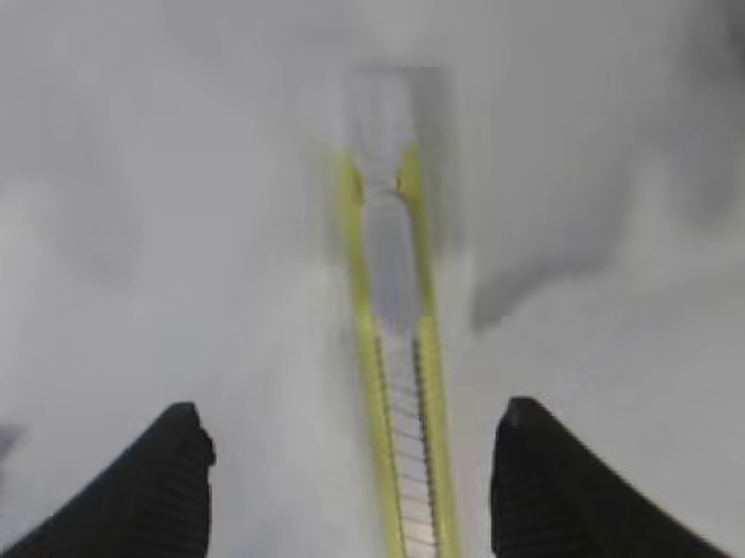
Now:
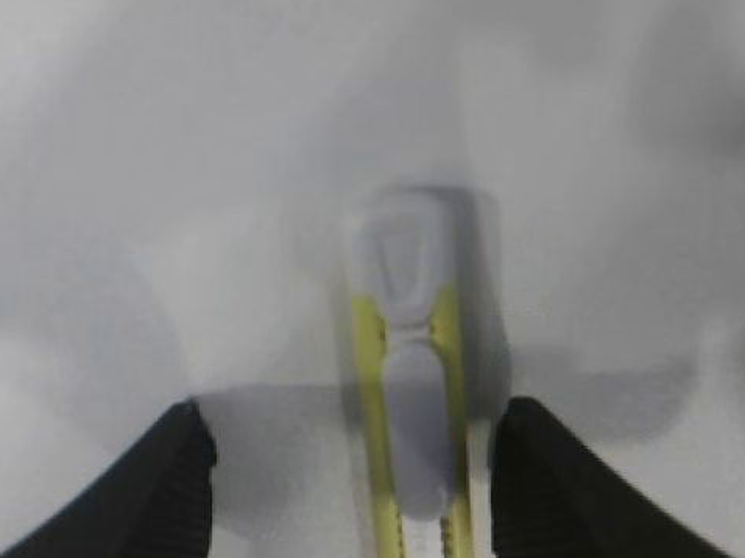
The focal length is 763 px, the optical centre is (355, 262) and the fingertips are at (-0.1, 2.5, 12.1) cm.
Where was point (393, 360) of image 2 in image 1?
[368, 208]
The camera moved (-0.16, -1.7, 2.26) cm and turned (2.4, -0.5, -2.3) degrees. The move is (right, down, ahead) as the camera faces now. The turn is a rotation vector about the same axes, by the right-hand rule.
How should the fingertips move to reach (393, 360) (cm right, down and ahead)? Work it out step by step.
Same point in image 1: (368, 208)
Lens distortion: small
With the camera's turn undone = (368, 208) rotated by (-2.4, 0.5, 2.3) degrees = (376, 241)
Parallax in y = 241 - 360 = -119 px
Pixels from centre = 241 - 262 = -21 px
Depth = (focal length * move down - pixels from centre * move ahead) / parallax = (763 * (-1.7) - (-21) * 2.26) / (-119) = (-1297.1 - (-47.46)) / (-119) = -1249.64 / (-119) = 10.5 cm
Right of the camera = (x - centre x) * depth / focal length = (393 - 355) * 10.5 / 763 = 0.5 cm
Down from the camera = (y - centre y) * depth / focal length = (360 - 262) * 10.5 / 763 = 1.3 cm
From the fingertips = (right, down, depth) - fingertips = (0.5, 1.3, 10.5) - (-0.1, 2.5, 12.1) = (0.6, -1.2, -1.6) cm
Would closing now pinch that exact spot? maybe
